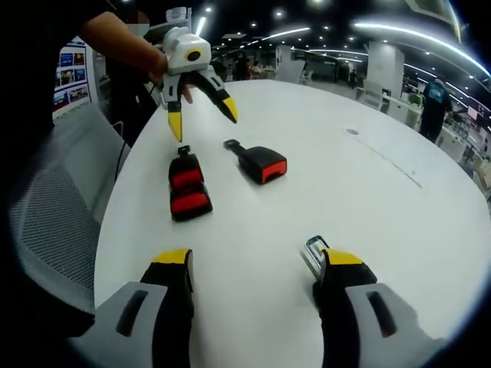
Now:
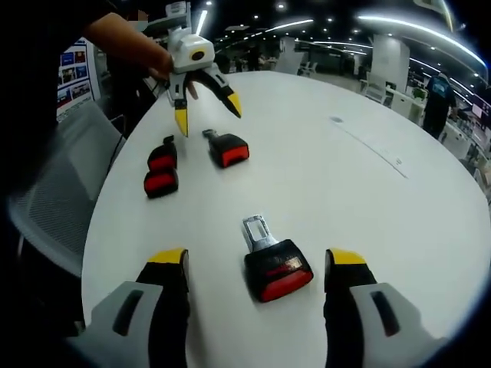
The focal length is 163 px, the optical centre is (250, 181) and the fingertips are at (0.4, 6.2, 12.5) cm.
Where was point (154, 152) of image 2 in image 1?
[173, 162]
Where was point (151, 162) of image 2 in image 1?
[172, 172]
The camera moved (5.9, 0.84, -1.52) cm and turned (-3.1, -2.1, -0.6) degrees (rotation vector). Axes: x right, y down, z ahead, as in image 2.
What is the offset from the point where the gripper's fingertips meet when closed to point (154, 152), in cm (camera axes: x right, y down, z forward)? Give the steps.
In image 1: (173, 162)
Lens distortion: too large to triangulate
Estimated depth ≈ 25.5 cm
Right of the camera ≈ -17.4 cm
Down from the camera ≈ -5.3 cm
From the fingertips = (right, down, depth) − fingertips = (-17.4, -5.3, 25.5) − (0.4, 6.2, 12.5) = (-17.8, -11.5, 13.0) cm
Between the fingers? no
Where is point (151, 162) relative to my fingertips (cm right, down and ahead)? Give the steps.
In image 1: (172, 172)
Lens distortion: too large to triangulate
Estimated depth ≈ 23.4 cm
Right of the camera ≈ -16.5 cm
Down from the camera ≈ -3.2 cm
From the fingertips = (right, down, depth) − fingertips = (-16.5, -3.2, 23.4) − (0.4, 6.2, 12.5) = (-16.9, -9.4, 10.9) cm
Between the fingers? no
